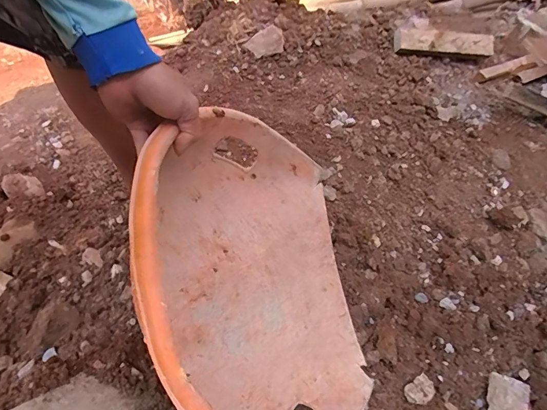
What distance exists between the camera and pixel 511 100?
99.2 cm

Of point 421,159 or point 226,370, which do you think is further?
point 421,159

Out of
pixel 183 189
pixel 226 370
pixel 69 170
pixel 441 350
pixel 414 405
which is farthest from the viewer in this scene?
pixel 69 170

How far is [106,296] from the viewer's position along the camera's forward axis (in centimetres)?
68.9

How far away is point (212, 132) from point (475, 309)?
64.2cm

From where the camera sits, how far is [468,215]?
2.860 feet

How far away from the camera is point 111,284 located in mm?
709

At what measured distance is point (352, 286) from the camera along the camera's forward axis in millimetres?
768

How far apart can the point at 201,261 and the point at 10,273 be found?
495 mm

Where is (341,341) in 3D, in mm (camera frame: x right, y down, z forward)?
(106, 210, 596)

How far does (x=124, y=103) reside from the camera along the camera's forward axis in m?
0.373

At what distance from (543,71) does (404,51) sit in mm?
399

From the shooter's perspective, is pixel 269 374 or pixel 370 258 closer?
pixel 269 374

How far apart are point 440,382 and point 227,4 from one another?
108.0 centimetres

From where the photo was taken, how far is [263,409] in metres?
0.459

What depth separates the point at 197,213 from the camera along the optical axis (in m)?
0.529

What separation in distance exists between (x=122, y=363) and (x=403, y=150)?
717 millimetres

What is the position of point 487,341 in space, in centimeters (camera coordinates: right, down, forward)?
(42.2, 27.0, 76.1)

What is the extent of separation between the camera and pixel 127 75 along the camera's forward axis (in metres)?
0.348

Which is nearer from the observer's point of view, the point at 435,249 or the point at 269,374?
the point at 269,374

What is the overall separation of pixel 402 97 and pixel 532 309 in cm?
55.3

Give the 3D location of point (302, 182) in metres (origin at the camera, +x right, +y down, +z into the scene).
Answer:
(0.050, -0.037, 0.654)

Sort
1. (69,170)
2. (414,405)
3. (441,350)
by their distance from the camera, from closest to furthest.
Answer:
(414,405)
(441,350)
(69,170)
